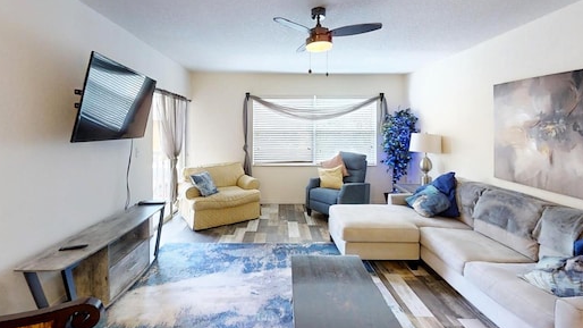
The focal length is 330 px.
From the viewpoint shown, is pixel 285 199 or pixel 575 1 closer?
pixel 575 1

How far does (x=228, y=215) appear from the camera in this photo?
493cm

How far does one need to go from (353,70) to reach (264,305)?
4391mm

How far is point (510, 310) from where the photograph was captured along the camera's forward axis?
2.15m

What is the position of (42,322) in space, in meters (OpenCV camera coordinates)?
(-1.23, 0.78, 1.59)

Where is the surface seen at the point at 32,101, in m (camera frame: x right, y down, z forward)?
(-1.79, -0.43, 2.18)

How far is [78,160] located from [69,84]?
63 centimetres

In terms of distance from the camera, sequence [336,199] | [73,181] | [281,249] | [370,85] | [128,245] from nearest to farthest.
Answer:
[73,181], [128,245], [281,249], [336,199], [370,85]

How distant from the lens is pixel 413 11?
292 cm

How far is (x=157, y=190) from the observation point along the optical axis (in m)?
5.01

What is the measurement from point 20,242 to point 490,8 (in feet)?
13.2

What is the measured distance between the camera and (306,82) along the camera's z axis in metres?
6.24

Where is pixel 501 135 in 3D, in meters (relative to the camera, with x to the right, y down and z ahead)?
(2.22, -0.30, 3.53)

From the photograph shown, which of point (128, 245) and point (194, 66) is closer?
point (128, 245)

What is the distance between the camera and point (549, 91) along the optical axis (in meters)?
2.91

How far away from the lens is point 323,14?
9.19ft

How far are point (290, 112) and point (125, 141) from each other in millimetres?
3379

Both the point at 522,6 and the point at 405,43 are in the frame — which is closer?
the point at 522,6

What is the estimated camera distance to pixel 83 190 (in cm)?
274

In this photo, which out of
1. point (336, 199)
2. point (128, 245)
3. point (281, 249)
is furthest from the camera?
point (336, 199)

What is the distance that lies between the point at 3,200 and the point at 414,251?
3479 mm

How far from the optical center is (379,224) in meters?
3.49

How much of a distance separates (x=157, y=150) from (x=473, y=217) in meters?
4.31
